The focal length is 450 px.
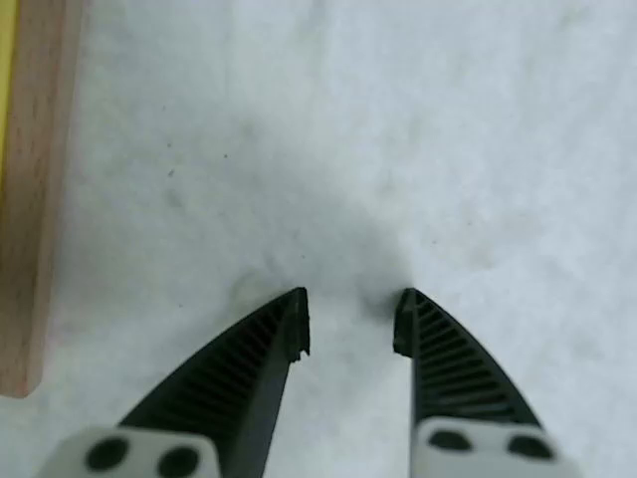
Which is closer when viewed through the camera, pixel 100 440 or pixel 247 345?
pixel 100 440

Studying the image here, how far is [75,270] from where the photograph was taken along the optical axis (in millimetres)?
122

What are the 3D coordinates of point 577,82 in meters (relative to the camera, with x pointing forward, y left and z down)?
(0.113, -0.063, -0.040)

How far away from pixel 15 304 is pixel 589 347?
158 mm

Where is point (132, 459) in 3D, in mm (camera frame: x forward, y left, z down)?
(68, 29, 33)

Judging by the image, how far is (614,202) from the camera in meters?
0.123

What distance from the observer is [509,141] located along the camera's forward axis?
11.7cm

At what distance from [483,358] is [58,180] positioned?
4.22 inches

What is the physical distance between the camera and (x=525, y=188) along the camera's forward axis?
0.121 m

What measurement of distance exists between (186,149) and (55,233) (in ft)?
0.132

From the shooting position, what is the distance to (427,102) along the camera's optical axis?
0.114m

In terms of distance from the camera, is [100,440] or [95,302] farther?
[95,302]

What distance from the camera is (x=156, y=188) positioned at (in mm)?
117

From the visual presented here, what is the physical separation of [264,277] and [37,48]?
7.4 centimetres

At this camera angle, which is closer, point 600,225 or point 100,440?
point 100,440

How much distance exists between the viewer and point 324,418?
0.460ft

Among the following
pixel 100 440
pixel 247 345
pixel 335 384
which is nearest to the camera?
pixel 100 440

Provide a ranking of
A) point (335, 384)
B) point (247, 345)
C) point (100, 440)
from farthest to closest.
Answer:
1. point (335, 384)
2. point (247, 345)
3. point (100, 440)

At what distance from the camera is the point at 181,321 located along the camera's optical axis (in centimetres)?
12.8

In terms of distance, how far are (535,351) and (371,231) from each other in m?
0.063

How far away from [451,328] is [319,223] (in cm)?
4.3

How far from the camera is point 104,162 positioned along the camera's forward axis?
0.376 ft

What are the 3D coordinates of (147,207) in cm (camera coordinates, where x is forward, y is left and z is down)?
(11.9, 4.7, -0.8)
